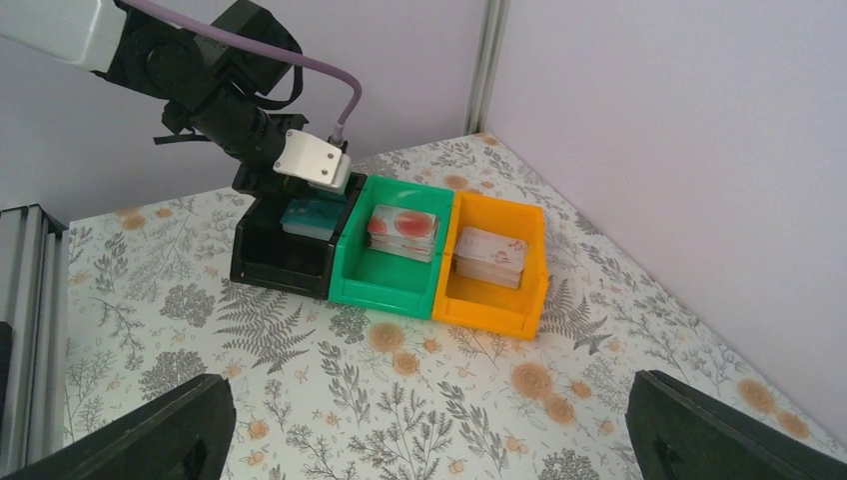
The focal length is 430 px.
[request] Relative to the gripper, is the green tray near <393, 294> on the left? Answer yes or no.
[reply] yes
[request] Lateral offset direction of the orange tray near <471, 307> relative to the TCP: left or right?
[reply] right
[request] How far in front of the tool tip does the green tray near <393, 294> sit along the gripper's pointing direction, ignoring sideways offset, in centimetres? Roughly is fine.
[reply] 35 cm
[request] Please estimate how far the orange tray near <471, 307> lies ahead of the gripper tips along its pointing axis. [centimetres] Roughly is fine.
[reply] 34 cm
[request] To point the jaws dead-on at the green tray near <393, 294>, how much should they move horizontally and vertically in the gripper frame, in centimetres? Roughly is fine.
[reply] left: 5 cm; down: 19 cm
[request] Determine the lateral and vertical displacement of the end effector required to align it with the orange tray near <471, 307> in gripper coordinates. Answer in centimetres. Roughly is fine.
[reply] right: 4 cm; down: 20 cm
